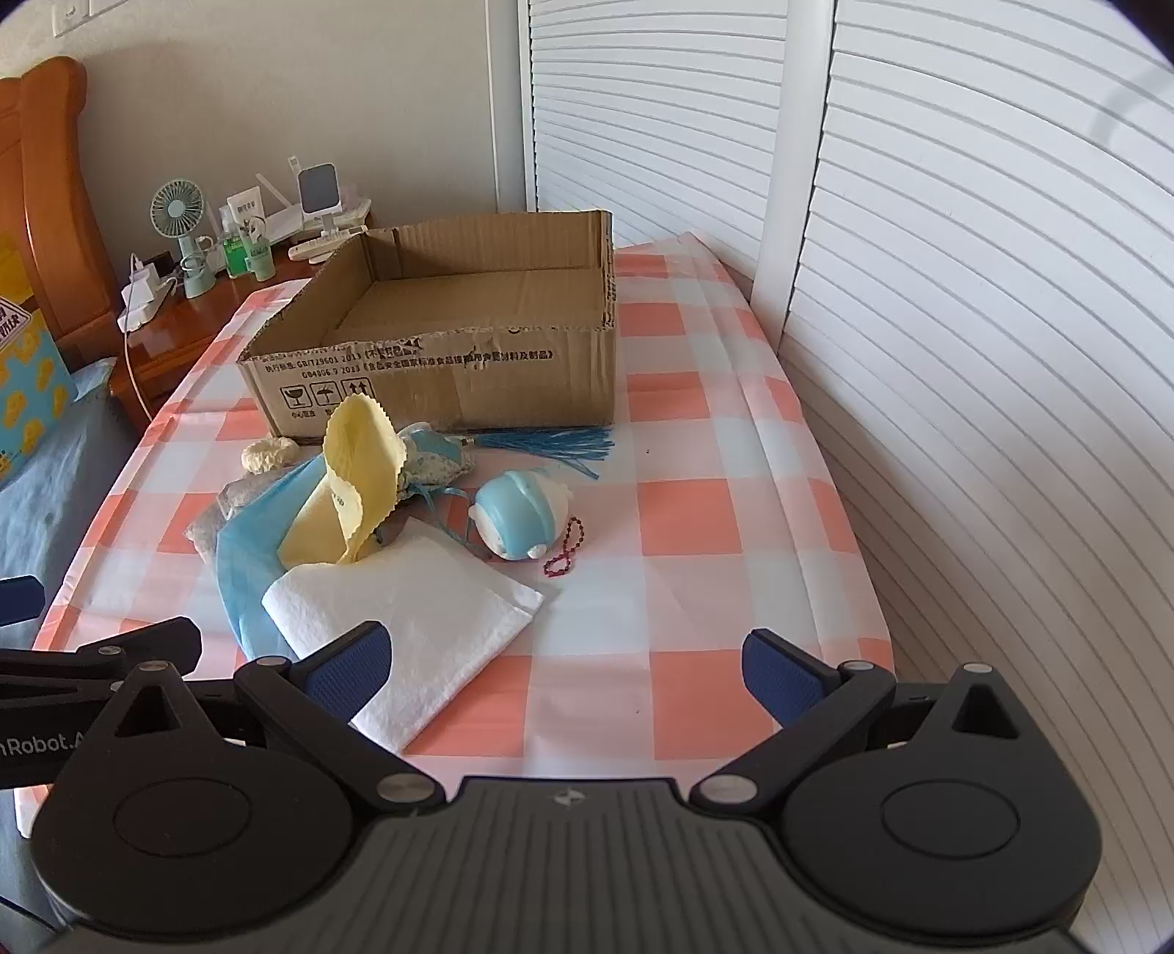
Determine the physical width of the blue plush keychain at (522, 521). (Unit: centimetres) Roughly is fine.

5 centimetres, roughly.

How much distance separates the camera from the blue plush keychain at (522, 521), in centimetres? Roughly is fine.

I'd estimate 27 centimetres.

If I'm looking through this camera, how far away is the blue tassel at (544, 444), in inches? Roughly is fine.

Roughly 14 inches from the viewpoint.

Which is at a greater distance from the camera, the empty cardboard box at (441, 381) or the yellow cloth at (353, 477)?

The empty cardboard box is farther.

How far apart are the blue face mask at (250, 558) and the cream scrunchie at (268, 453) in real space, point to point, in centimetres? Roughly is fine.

Around 11 centimetres.

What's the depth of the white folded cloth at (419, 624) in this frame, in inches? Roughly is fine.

I'd say 10 inches.

